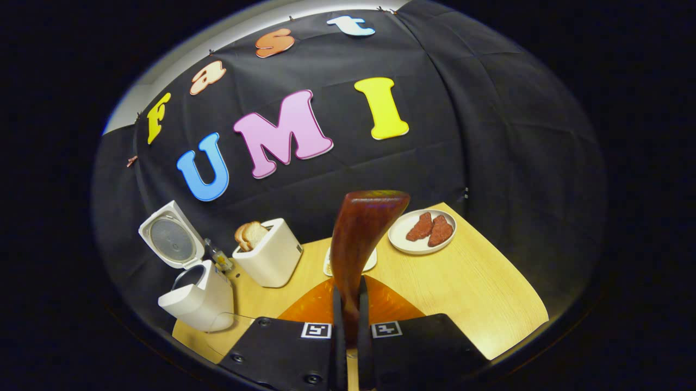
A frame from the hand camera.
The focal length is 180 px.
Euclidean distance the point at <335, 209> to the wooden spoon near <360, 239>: 65.1 centimeters.
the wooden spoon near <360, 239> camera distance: 8.2 centimeters.
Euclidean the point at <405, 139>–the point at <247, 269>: 77.2 centimeters.
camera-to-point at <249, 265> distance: 40.6 centimeters.
